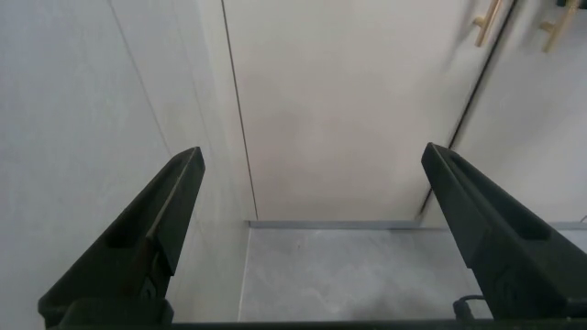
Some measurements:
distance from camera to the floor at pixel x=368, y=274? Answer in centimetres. 78.1 centimetres
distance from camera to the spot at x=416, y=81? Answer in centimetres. 48.9 centimetres
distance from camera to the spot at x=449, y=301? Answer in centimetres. 73.2 centimetres
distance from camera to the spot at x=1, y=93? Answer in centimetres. 13.1 centimetres
